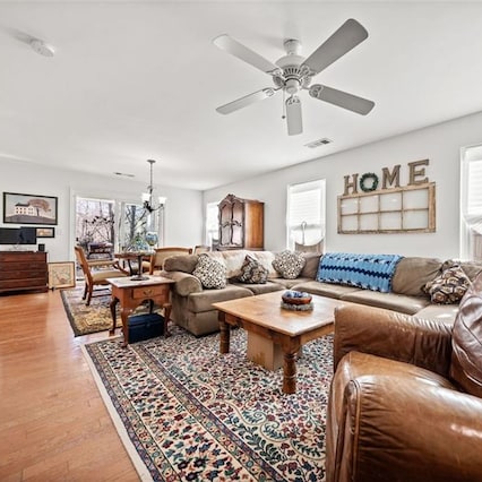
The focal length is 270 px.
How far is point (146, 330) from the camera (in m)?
2.779
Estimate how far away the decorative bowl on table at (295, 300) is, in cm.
228.3
